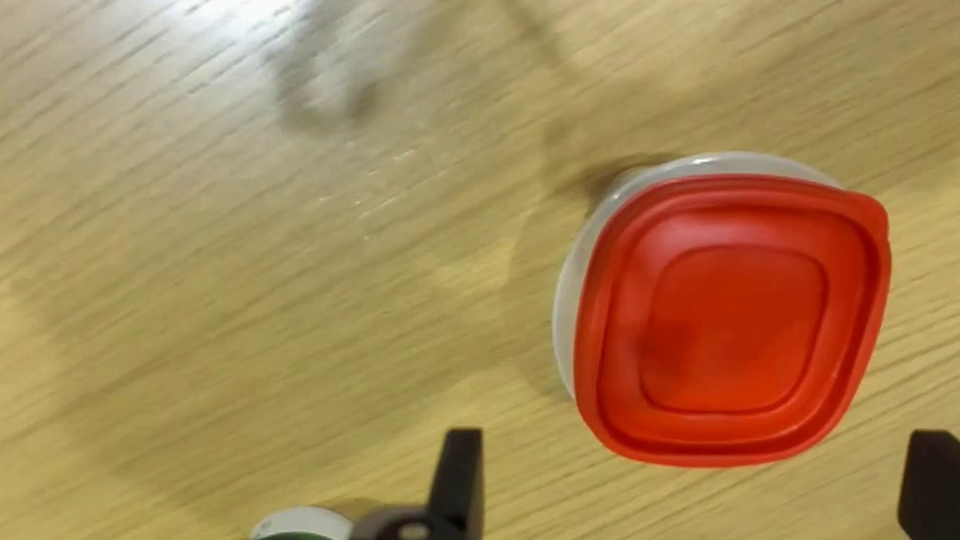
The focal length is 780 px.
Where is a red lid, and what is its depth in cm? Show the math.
Position in the image: (738, 274)
Edge pixels: (581, 300), (873, 342)
Size in pixels = sqrt((873 - 581)^2 + (342 - 300)^2) = 295 px
Physical size: about 11.5 cm
Depth = focal length * physical size / size in pixels = 780 * 11.5 / 295 = 30.4 cm
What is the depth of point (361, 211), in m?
0.33
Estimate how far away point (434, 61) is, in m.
0.30
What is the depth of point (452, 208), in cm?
33.2
